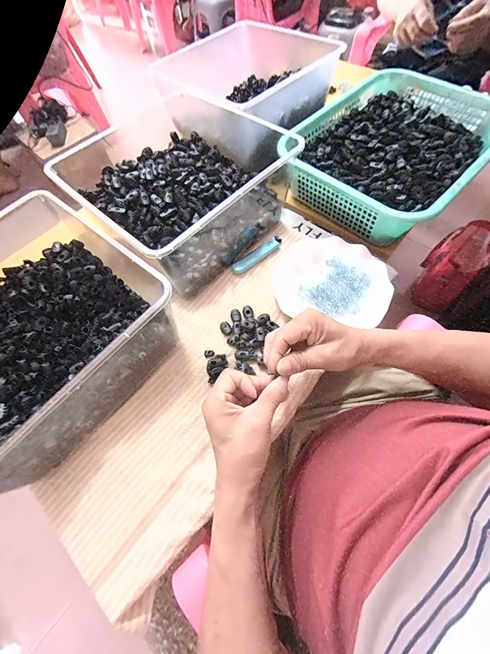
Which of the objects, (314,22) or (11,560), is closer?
(11,560)

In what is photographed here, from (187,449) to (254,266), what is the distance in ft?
1.03

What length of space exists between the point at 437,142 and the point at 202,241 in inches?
18.68

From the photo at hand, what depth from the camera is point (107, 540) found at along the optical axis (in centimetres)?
31.3

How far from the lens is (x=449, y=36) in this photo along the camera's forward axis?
2.221ft

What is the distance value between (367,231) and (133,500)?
54.0 cm

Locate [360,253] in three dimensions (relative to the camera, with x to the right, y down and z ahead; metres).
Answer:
(0.197, -0.125, 0.451)

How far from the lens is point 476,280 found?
80.7cm

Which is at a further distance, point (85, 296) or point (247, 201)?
point (247, 201)

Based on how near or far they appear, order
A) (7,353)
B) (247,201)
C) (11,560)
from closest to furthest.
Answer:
(7,353) < (247,201) < (11,560)

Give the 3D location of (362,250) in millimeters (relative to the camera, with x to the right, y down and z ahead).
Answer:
(202, -131, 451)

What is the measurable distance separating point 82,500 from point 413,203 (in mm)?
657

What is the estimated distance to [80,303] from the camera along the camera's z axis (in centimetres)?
41.2

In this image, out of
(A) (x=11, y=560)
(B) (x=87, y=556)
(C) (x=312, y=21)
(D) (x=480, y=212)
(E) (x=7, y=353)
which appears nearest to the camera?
(B) (x=87, y=556)

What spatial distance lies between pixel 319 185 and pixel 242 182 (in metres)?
0.14

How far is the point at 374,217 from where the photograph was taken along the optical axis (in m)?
0.43

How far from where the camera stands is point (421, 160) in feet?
1.53

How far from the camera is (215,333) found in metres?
0.42

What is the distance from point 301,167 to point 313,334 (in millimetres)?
317

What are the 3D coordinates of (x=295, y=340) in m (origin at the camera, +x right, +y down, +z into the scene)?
(0.056, 0.015, 0.293)

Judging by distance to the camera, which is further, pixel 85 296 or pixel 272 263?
pixel 272 263

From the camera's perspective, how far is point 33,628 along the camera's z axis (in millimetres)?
696

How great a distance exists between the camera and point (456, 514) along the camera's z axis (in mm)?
209
